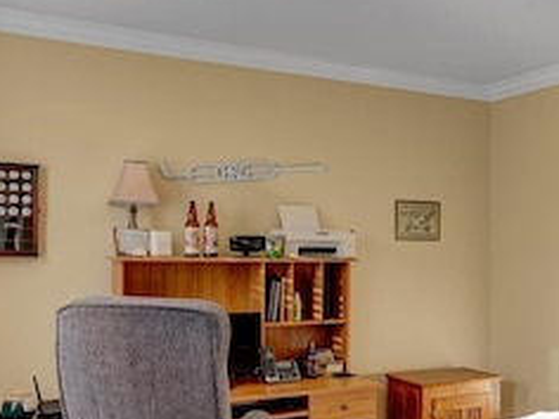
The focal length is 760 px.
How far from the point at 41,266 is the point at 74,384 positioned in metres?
1.29

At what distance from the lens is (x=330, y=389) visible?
3894 millimetres

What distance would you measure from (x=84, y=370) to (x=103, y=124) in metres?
1.69

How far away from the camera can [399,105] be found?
4.82 metres

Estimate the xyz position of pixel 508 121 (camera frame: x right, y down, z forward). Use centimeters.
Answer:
(152, -59, 489)

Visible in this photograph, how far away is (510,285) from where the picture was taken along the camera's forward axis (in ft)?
15.7

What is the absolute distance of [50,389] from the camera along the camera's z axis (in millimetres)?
4040

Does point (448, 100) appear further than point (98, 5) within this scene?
Yes

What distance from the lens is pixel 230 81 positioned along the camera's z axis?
4.44 meters

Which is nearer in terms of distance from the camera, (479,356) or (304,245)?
(304,245)

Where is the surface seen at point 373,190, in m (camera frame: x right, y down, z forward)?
(0.60, -0.12, 4.73)

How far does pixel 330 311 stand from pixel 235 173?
93cm

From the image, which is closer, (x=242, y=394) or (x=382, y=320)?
(x=242, y=394)

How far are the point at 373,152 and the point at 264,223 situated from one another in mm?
851

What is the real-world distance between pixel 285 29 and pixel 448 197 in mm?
1647

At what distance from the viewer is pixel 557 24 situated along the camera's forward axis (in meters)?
3.60

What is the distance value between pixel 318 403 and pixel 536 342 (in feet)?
5.06

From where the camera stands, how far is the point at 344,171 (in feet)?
15.3

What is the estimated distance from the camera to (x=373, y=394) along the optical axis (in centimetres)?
393

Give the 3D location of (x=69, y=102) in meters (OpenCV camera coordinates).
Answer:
(-1.00, -0.52, 4.15)

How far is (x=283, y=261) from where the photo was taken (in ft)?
13.5
